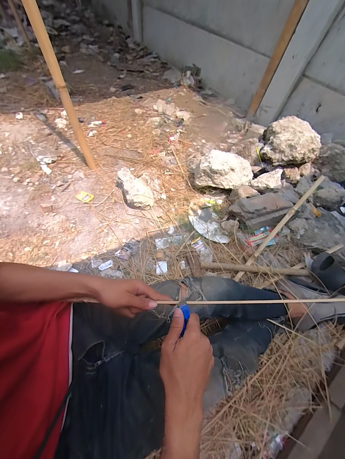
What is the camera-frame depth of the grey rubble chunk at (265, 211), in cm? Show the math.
Edge pixels: (229, 214), (291, 202)
Actual span parallel to the image plane ≈ 35.9 cm
Span in pixels = √((291 - 229)² + (214 - 202)²) = 63 px
Focal length ≈ 170 px
Distance = focal length · actual span / span in pixels = 170 · 35.9 / 63 = 96.9 cm
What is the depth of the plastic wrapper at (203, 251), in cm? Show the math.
Edge pixels: (195, 238), (210, 262)
Actual span parallel to the image plane ≈ 15.1 cm
Span in pixels = √((210 - 195)² + (262 - 238)²) = 28 px
Distance = focal length · actual span / span in pixels = 170 · 15.1 / 28 = 91.7 cm
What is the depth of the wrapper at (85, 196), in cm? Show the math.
Edge pixels: (76, 193), (92, 200)
Actual span parallel to the image plane ≈ 10.6 cm
Span in pixels = √((92 - 76)² + (200 - 193)²) = 17 px
Distance = focal length · actual span / span in pixels = 170 · 10.6 / 17 = 106.0 cm
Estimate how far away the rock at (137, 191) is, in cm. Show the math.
Edge pixels: (123, 167), (145, 210)
Actual span parallel to the image plane ≈ 30.1 cm
Span in pixels = √((145 - 123)² + (210 - 167)²) = 48 px
Distance = focal length · actual span / span in pixels = 170 · 30.1 / 48 = 106.6 cm
